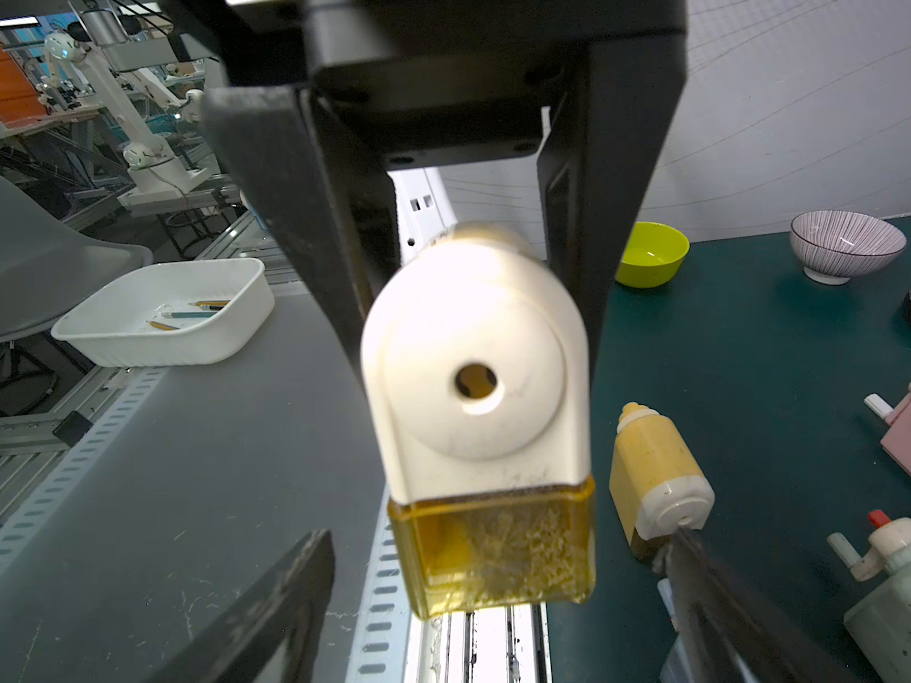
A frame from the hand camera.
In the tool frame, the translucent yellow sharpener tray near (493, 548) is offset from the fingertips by 1 mm to the left, 9 mm up and 5 mm back.
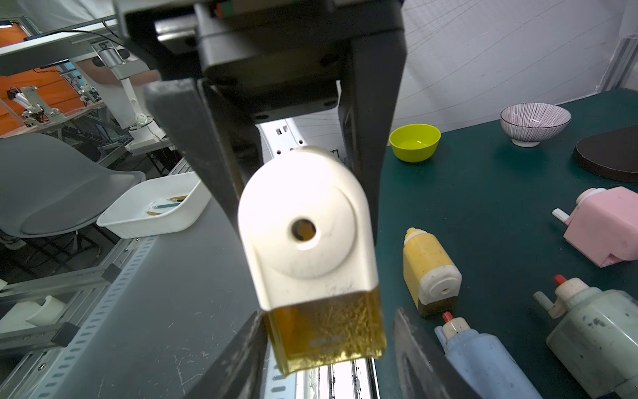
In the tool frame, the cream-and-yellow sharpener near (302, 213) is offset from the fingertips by 8 mm to the left, 51 mm up and 1 mm back.
